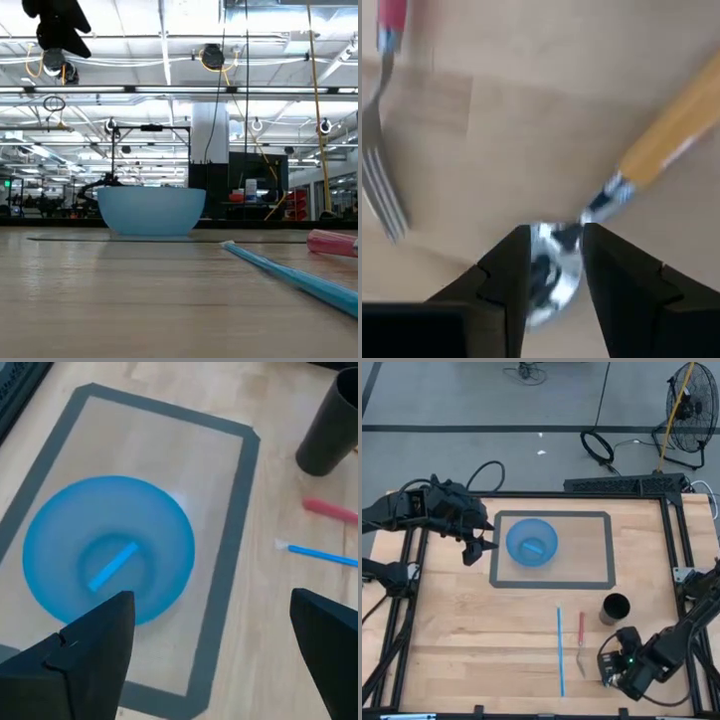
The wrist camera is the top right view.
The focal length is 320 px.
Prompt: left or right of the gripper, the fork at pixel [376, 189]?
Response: Left

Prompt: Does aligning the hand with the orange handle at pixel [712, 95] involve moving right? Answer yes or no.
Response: Yes

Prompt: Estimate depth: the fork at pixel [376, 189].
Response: Approximately 166 millimetres

